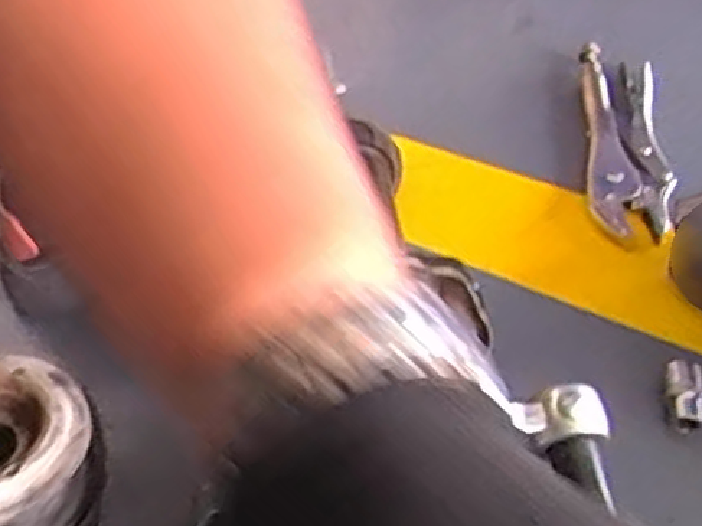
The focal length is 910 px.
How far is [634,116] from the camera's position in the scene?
73.5cm

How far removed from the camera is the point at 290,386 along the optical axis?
0.171m

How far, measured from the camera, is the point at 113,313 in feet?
0.664

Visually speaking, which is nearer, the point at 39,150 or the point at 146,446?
the point at 39,150

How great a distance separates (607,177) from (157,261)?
0.537 m

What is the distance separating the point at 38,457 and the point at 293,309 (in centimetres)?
31.3

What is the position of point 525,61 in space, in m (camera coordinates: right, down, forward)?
(0.166, -0.192, 0.863)

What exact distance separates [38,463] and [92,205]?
0.910 feet

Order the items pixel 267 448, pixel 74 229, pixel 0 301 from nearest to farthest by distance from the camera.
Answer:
pixel 267 448 → pixel 74 229 → pixel 0 301

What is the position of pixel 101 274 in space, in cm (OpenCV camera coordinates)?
(-5.5, 0.3, 20.2)

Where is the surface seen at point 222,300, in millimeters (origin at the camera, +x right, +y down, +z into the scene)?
(-25, 7, 178)

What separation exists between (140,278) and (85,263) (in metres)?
0.025

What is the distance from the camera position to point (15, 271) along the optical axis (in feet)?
1.893

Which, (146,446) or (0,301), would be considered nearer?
(146,446)

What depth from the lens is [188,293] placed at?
18.2cm

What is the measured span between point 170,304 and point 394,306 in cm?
4.5

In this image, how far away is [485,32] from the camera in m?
0.940

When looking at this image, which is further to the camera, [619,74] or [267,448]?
[619,74]

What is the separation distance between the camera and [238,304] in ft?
0.579

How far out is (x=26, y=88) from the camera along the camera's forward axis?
216mm

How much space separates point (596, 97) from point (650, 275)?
186 mm

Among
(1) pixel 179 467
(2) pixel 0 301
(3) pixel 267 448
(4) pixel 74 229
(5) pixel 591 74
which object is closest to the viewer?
(3) pixel 267 448

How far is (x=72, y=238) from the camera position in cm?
21.1
